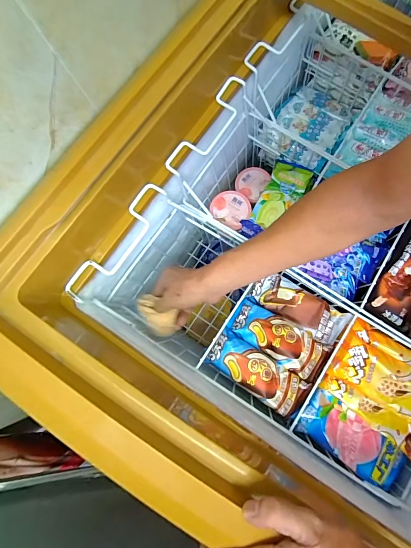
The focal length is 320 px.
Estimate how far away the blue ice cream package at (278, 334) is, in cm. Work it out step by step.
Edge pixels: (235, 310), (322, 365)
Physical span ≈ 17.8 cm
Apparent span = √((322 - 235)² + (365 - 310)²) = 103 px
Depth = focal length × physical span / apparent span = 320 × 17.8 / 103 = 55.3 cm
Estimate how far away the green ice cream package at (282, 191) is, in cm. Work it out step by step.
Edge pixels: (295, 165), (264, 229)
Physical span ≈ 14.2 cm
Apparent span = √((295 - 264)² + (229 - 165)²) = 71 px
Depth = focal length × physical span / apparent span = 320 × 14.2 / 71 = 64.0 cm
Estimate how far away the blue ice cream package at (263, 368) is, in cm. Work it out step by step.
Edge pixels: (213, 342), (299, 404)
Physical span ≈ 17.7 cm
Apparent span = √((299 - 213)² + (404 - 342)²) = 106 px
Depth = focal length × physical span / apparent span = 320 × 17.7 / 106 = 53.4 cm
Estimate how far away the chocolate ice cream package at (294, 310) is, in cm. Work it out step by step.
Edge pixels: (254, 284), (341, 332)
Physical span ≈ 17.6 cm
Apparent span = √((341 - 254)² + (332 - 284)²) = 99 px
Depth = focal length × physical span / apparent span = 320 × 17.6 / 99 = 56.9 cm
